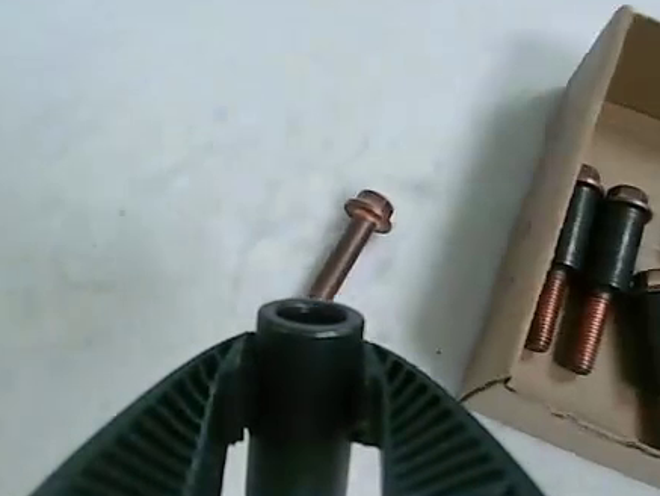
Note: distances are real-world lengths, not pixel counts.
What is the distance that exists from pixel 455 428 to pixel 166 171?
19.4 cm

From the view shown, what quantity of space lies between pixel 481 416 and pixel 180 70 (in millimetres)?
183

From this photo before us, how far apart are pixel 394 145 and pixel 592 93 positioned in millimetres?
77

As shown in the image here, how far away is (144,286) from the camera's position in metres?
0.253

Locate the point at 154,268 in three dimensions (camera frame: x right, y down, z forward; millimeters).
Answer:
(-66, 8, 256)

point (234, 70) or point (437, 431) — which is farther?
point (234, 70)

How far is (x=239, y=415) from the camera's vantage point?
12.3 cm

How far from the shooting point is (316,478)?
0.128 metres

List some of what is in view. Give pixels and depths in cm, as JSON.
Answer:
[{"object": "cardboard box", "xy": [550, 209], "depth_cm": 23.0}, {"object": "copper bolt", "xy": [345, 248], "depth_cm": 25.2}, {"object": "black sleeve", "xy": [302, 406], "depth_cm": 12.4}]

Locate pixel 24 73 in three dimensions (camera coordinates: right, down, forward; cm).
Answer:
(-12.5, -7.1, 27.8)

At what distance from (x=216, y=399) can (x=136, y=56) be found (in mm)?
212

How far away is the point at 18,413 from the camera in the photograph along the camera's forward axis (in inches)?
9.23

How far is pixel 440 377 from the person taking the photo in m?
0.251

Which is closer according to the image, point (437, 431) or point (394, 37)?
point (437, 431)

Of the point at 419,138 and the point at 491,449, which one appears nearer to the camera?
the point at 491,449

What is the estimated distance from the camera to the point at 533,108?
0.959ft

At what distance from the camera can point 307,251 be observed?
0.263 metres

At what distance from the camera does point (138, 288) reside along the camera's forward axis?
25.3 centimetres
